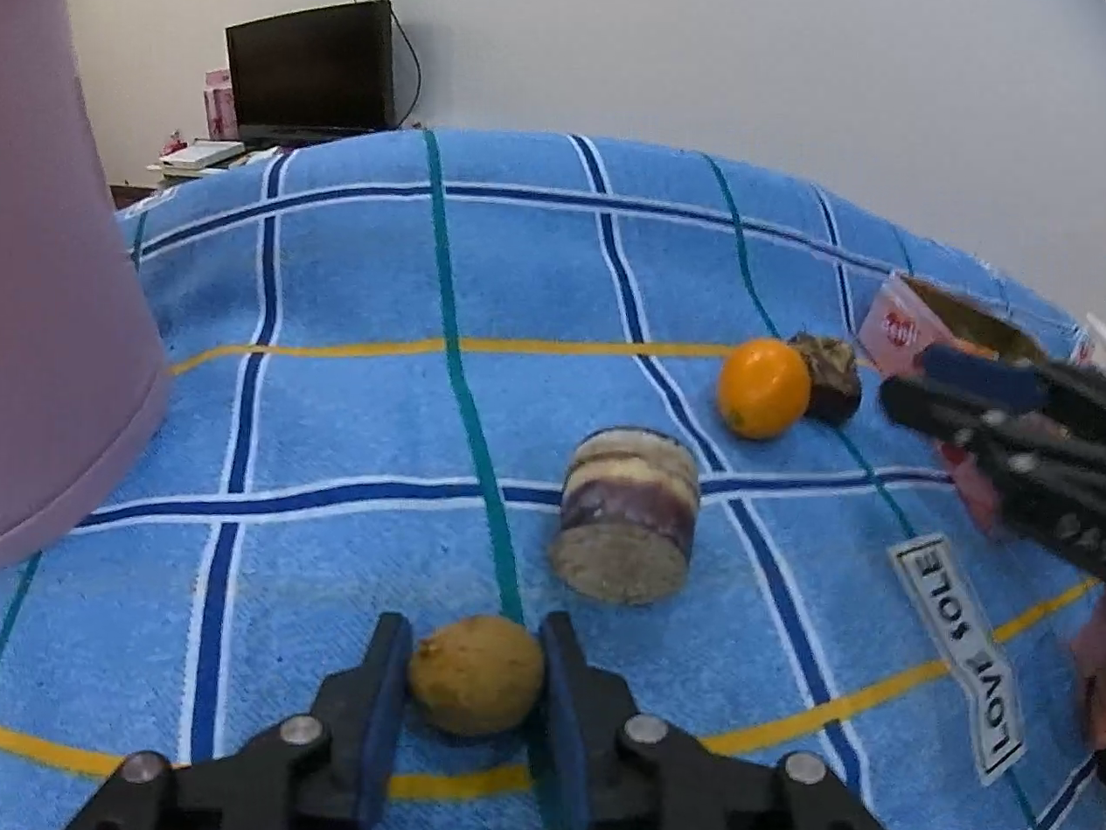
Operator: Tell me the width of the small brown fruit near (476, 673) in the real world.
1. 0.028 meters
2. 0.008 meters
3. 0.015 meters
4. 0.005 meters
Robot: 1
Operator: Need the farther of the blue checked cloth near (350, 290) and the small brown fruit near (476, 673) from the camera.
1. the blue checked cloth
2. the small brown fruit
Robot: 1
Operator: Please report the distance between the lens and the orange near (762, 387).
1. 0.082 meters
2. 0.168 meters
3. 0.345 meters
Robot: 2
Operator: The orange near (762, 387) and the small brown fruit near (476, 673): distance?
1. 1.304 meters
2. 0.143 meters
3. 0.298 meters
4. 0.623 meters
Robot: 2
